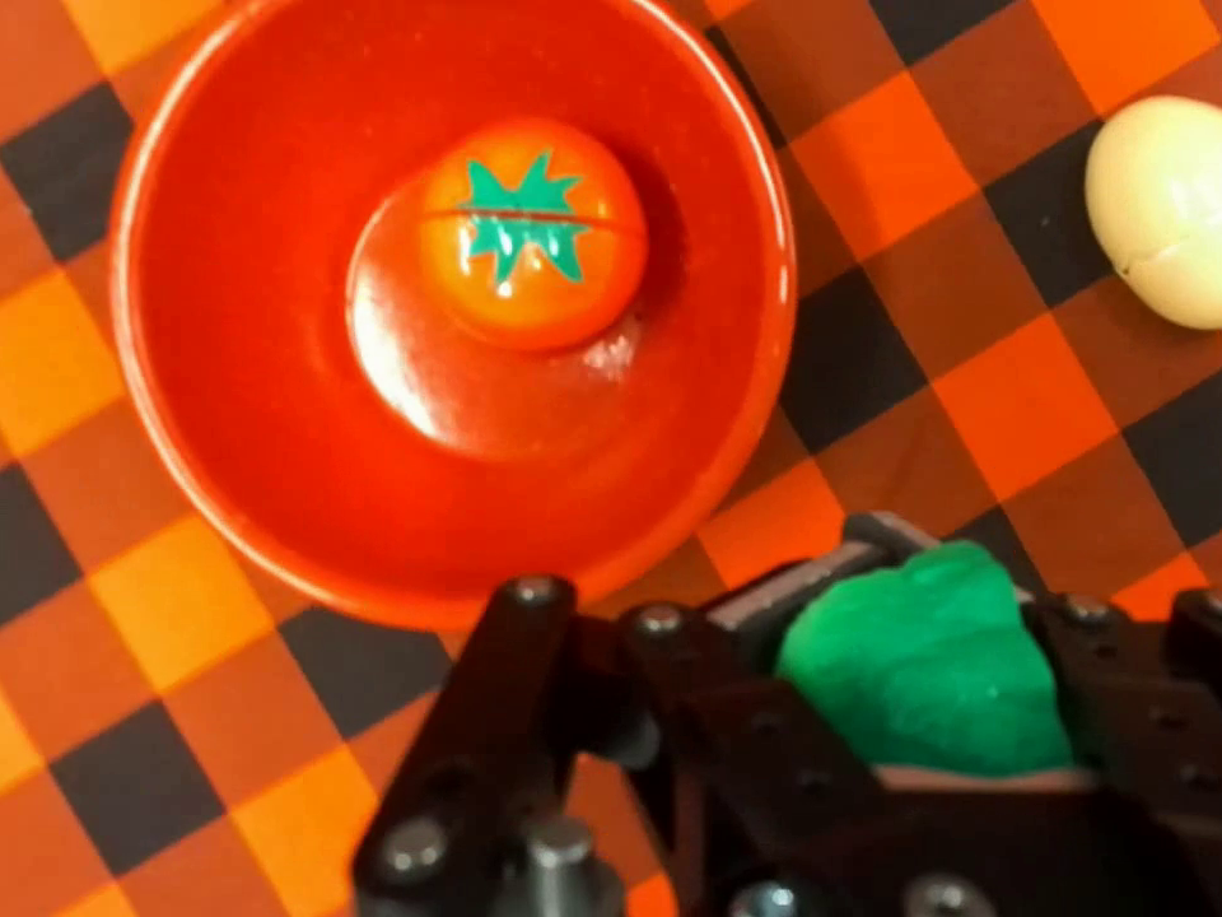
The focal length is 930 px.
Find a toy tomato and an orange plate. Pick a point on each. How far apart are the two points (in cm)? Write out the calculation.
Toy tomato: at (535, 287), depth ≈ 23.0 cm
Orange plate: at (243, 419), depth ≈ 24.2 cm
Gap in the image plane ≈ 8.4 cm
Depth gap = 24.2 − 23.0 = 1.2 cm
Distance = √(gap in the image plane² + depth gap²) = √(8.4² + 1.2²) = 8.5 cm
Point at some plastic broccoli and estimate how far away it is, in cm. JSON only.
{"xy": [932, 670], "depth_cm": 10.8}
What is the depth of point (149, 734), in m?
0.28
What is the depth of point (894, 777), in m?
0.09
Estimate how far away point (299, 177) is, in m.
0.25
